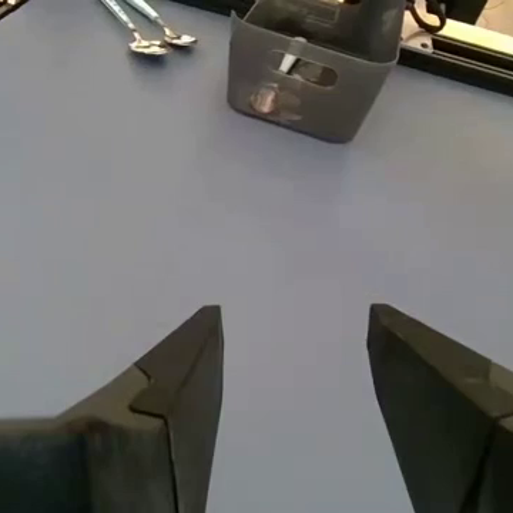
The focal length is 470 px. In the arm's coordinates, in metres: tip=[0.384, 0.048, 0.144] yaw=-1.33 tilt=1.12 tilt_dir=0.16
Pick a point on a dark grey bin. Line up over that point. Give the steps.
Dark grey bin: pixel (312, 86)
Spot straight below the gripper: (213, 510)
Offset right in the picture ≈ 0.054 m
Offset up in the picture ≈ 0.292 m
Picture right, in the arm's axes = (cos(yaw), sin(yaw)) = (cos(-1.33), sin(-1.33)) = (0.238, -0.971)
Picture up, in the arm's axes = (-sin(yaw), cos(yaw)) = (0.971, 0.238)
Move = offset right × picture right + offset up × picture up = 0.054 × (0.238, -0.971) + 0.292 × (0.971, 0.238) = (0.296, 0.017) m
Target = tip + move = (0.384, 0.048) + (0.296, 0.017) = (0.680, 0.065) m
Length of the move = √(0.296² + 0.017²) = 0.296 m
Lined up before moving (within 0.02 m)? 0.296 ≥ 0.02, so no
